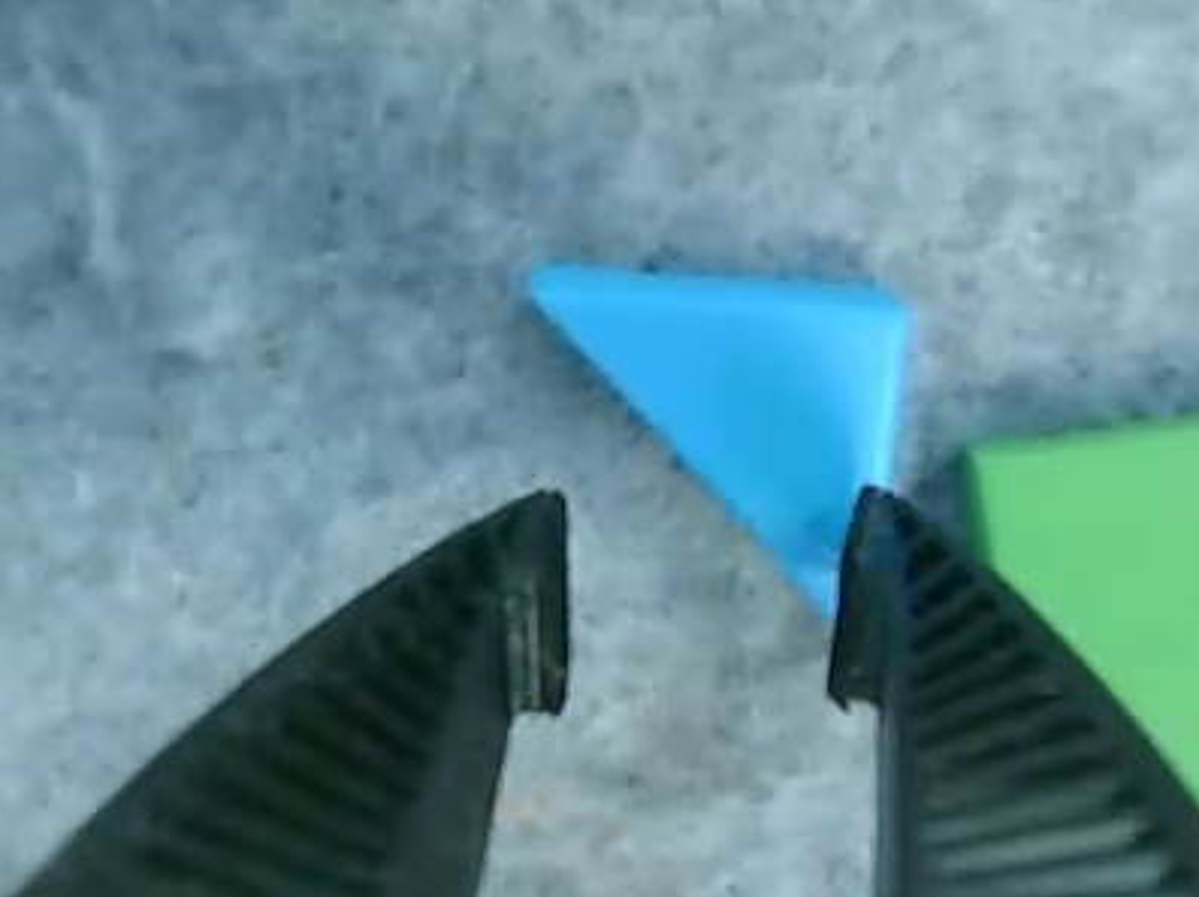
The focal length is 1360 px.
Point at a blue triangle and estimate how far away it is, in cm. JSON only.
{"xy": [765, 379], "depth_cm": 12.5}
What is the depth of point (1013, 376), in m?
0.132
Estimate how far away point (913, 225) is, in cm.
12.9
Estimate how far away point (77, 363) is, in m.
0.131
